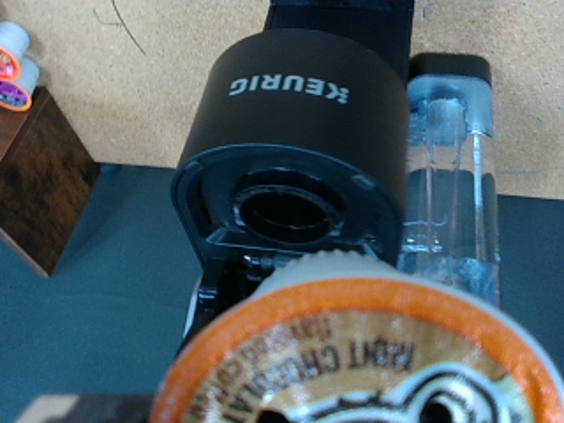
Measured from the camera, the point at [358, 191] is 25.7 centimetres away.
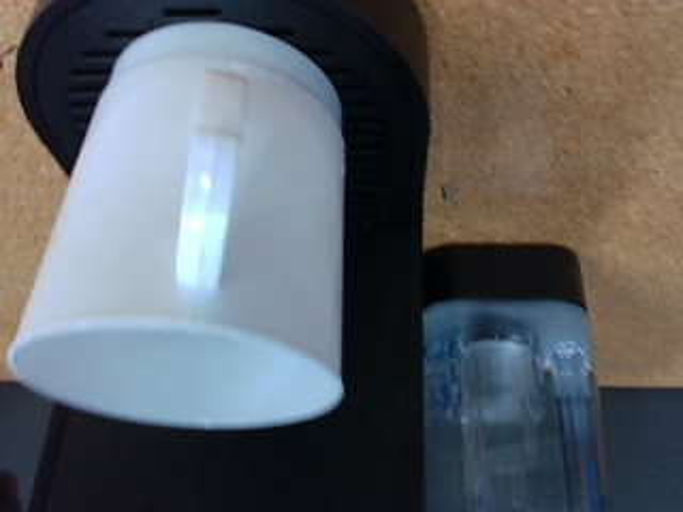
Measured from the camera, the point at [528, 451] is 27.9 centimetres away.
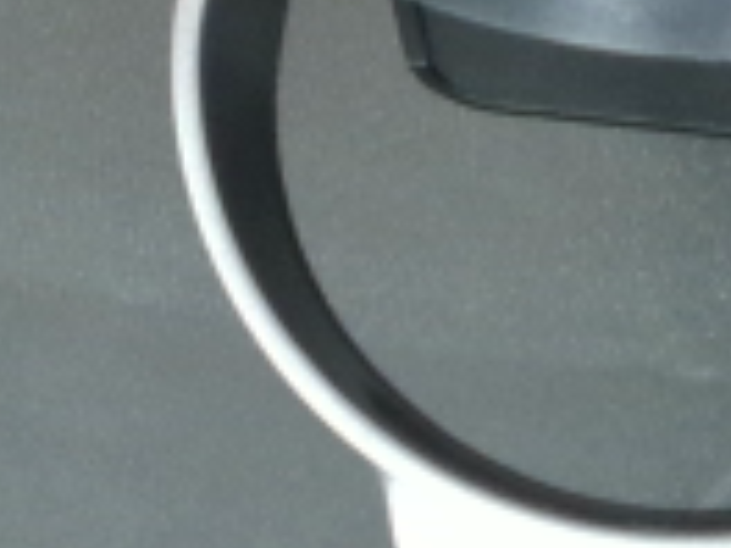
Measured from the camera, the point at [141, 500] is 44.1 centimetres away.
